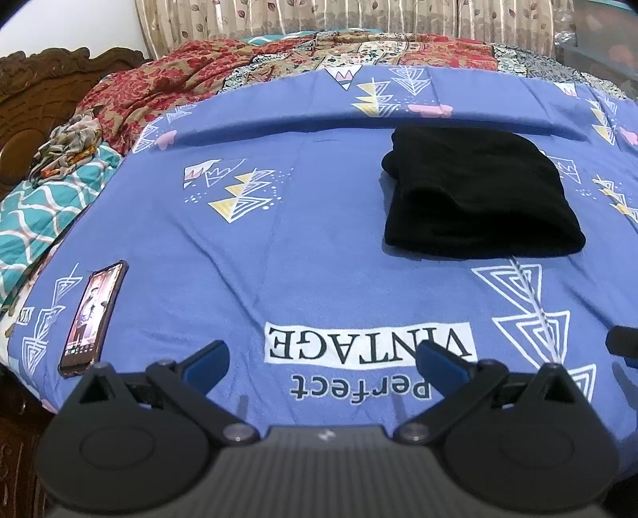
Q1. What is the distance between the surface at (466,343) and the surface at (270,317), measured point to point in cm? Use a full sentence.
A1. A straight line from the surface at (466,343) to the surface at (270,317) would be 15.8 cm long.

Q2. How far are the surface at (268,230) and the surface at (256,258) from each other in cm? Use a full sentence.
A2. The straight-line distance between the surface at (268,230) and the surface at (256,258) is 4.4 cm.

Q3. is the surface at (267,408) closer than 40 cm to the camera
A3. yes

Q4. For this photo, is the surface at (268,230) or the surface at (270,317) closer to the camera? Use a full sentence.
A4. Of the surface at (268,230) and the surface at (270,317), the shallower in depth is the surface at (270,317).

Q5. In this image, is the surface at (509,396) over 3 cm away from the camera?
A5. yes

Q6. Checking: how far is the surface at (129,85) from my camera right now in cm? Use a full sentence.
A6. In this image, the depth of the surface at (129,85) is roughly 59.3 cm.

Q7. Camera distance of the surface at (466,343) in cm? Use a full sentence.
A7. From the viewpoint of this photo, the surface at (466,343) is 20.6 cm away.

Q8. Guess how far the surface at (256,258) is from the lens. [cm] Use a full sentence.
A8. Seen from the camera, the surface at (256,258) lies at a depth of 29.1 cm.

